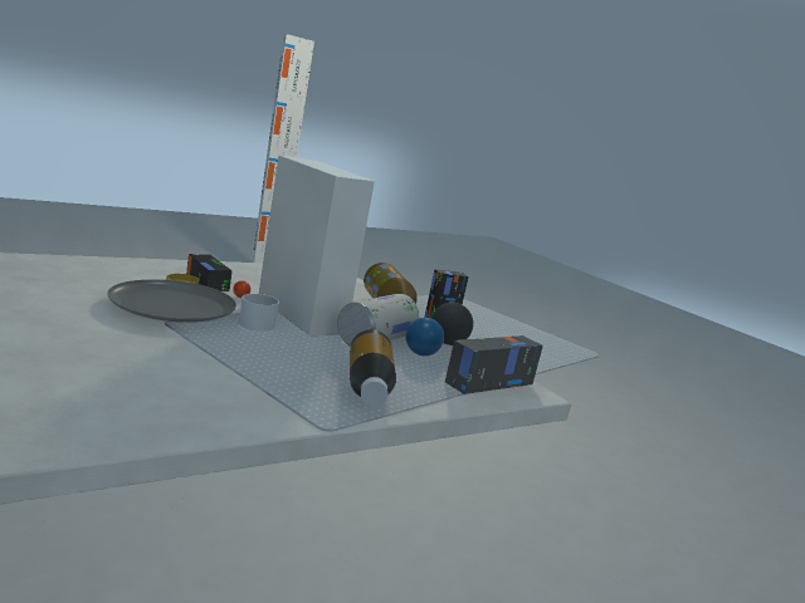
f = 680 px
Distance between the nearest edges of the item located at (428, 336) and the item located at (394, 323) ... 0.01m
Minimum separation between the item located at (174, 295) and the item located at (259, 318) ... 0.01m
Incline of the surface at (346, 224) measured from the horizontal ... 90°
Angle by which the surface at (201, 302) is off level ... 1°
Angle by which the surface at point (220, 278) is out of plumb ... 0°
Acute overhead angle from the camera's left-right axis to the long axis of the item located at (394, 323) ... 56°
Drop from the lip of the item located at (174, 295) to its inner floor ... 0.01m
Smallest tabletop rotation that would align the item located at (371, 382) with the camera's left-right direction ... 86°
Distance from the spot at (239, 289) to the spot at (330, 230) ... 0.23m
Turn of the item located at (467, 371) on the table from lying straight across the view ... 38°
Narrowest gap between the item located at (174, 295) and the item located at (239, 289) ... 0.03m
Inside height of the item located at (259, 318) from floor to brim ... 0.03m
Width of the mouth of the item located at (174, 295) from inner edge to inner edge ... 0.17m
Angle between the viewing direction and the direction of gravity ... 75°
